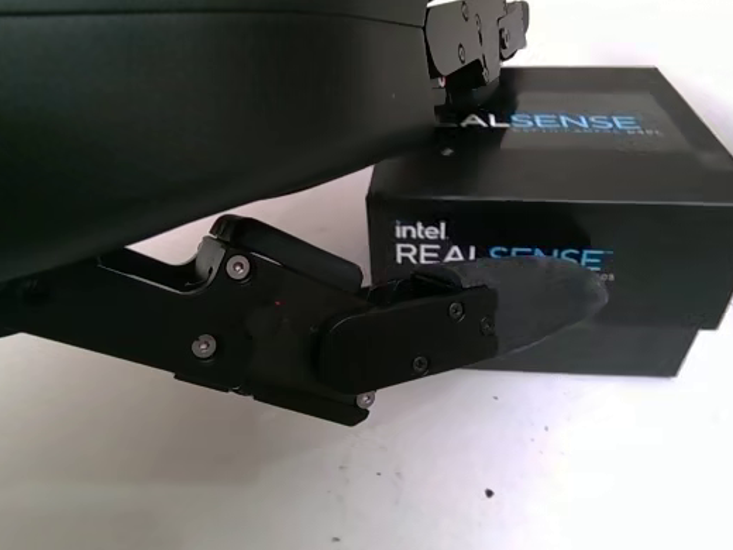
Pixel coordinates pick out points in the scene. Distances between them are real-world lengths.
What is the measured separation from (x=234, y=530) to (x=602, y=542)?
9.0 centimetres

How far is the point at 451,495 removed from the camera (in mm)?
142

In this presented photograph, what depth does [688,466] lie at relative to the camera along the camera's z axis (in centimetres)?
14.1

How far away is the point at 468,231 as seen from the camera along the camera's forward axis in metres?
0.130

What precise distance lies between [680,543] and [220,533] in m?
0.111

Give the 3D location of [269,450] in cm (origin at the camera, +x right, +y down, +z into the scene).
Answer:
(-2.7, 4.9, 15.6)

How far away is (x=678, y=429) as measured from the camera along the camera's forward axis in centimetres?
14.9

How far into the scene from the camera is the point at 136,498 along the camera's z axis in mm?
149

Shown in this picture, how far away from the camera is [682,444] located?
0.146 meters

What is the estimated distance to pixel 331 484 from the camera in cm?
14.7

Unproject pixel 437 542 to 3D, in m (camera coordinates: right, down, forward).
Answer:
(0.017, 0.065, 0.134)

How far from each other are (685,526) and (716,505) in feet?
0.035

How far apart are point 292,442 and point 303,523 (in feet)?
0.076

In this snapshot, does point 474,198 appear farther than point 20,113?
Yes

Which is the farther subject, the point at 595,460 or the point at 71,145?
the point at 595,460

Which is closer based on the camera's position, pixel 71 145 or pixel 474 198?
pixel 71 145

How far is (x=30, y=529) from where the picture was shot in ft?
0.480
